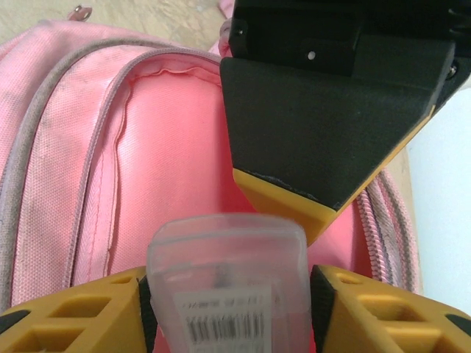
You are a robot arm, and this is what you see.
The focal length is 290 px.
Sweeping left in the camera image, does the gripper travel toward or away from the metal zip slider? Toward.
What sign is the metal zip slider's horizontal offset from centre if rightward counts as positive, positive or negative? Negative.
